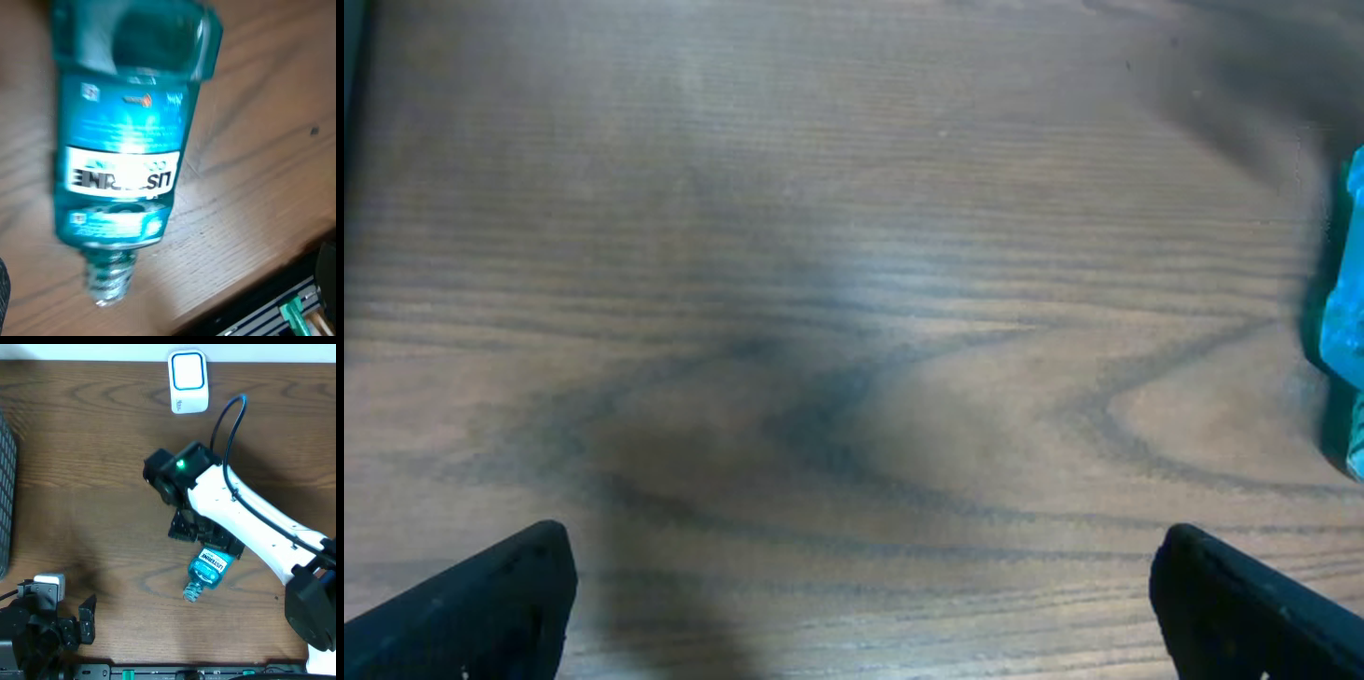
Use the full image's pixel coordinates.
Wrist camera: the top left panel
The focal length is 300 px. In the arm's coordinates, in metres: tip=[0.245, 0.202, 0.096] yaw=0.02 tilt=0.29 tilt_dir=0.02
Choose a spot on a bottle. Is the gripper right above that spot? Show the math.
Bottle: pixel (124, 160)
Spot straight below the gripper: (115, 179)
Error right in the picture ≈ 0.005 m
Error up in the picture ≈ 0.010 m
Picture right, in the arm's axes = (cos(yaw), sin(yaw)) = (cos(0.02), sin(0.02)) = (1.000, 0.020)
Picture up, in the arm's axes = (-sin(yaw), cos(yaw)) = (-0.020, 1.000)
Move = error right · picture right + error up · picture up = 0.005 · (1.000, 0.020) + 0.010 · (-0.020, 1.000) = (0.005, 0.010) m
Target = tip + move = (0.245, 0.202) + (0.005, 0.010) = (0.250, 0.212) m
Length of the move = √(0.005² + 0.010²) = 0.011 m
Lined up (within 0.02 m)? 0.011 < 0.02, so yes
